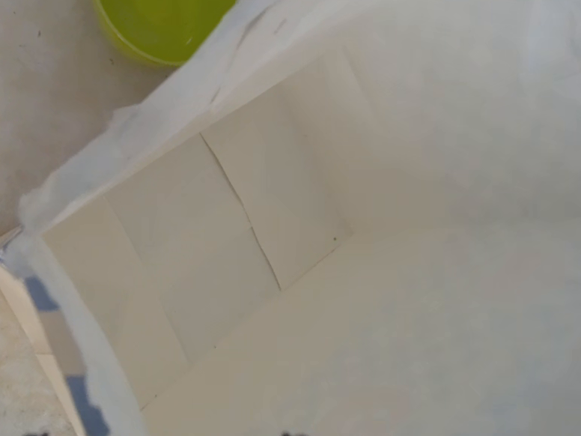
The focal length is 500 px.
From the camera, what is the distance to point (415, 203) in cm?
40.3

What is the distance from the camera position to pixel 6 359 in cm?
29.5

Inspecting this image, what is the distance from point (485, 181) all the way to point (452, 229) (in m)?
0.045

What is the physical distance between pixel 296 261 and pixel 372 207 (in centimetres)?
7.2

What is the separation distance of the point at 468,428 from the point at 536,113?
158 mm

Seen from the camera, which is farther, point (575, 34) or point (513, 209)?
point (513, 209)

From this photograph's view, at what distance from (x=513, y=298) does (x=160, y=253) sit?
20.9 centimetres

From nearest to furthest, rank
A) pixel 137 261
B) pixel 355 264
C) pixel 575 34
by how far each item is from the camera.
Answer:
pixel 575 34 < pixel 137 261 < pixel 355 264

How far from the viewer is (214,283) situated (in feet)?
1.264

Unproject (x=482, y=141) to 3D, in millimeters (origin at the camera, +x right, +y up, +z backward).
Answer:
(107, 45, -337)

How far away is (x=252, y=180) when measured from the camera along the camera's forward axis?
40.7cm

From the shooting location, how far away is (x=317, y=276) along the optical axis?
0.419 metres

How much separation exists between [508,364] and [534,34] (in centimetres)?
15.0

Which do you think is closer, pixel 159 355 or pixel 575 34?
pixel 575 34

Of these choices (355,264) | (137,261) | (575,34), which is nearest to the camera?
(575,34)

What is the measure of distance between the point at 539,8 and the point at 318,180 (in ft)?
0.677

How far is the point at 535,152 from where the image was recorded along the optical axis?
0.319m

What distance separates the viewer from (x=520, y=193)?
0.339 metres

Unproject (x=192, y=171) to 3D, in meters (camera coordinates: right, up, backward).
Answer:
(-0.074, 0.032, -0.374)

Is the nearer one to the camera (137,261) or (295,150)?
(137,261)

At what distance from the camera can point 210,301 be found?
383mm

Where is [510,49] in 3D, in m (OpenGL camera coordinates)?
(0.109, 0.084, -0.296)

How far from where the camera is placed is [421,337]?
302 mm
